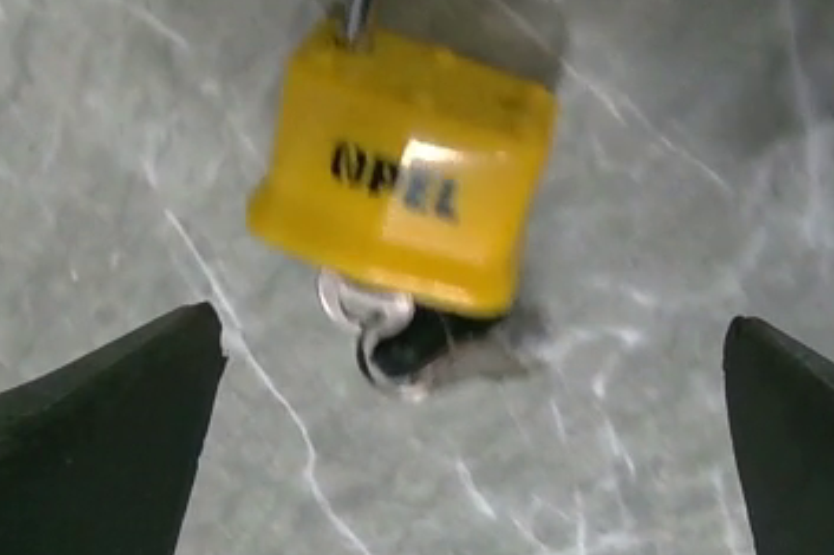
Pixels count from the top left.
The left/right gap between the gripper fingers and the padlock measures 0.4 inches left.
